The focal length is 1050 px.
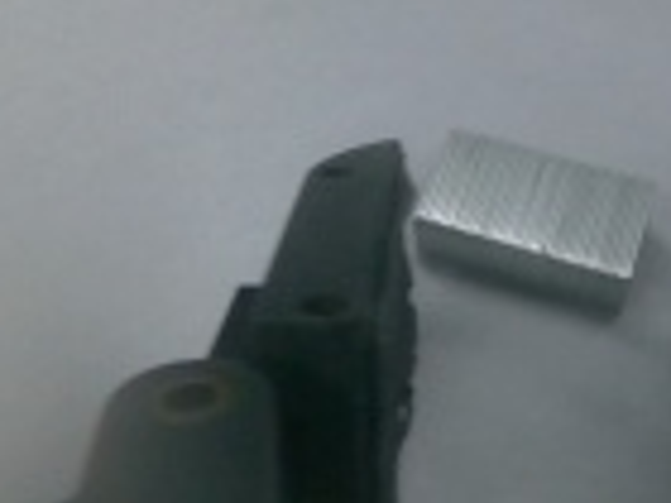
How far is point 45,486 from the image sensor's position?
0.112 m

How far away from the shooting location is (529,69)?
0.128m

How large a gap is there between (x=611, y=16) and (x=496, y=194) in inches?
1.34

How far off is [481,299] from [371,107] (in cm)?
2.9

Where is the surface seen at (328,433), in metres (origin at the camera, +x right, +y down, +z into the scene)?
(0.000, 0.012, 0.071)

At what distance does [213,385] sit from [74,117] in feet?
0.237

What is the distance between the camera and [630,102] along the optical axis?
4.86 inches

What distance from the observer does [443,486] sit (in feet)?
0.347

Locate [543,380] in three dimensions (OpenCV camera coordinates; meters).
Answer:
(0.022, 0.013, 0.109)

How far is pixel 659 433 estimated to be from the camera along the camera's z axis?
0.105 m

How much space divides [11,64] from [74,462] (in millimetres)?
54

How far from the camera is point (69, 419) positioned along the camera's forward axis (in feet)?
0.376

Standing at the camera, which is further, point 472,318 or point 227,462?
point 472,318

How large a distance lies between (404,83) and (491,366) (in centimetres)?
3.9

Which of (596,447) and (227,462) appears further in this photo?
(596,447)

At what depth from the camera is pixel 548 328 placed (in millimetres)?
112

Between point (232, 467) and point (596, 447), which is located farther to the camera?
point (596, 447)

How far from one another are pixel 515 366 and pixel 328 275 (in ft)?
0.137

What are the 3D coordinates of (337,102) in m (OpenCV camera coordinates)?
(0.001, -0.019, 0.129)

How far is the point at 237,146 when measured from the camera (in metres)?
0.128

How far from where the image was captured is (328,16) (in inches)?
5.34
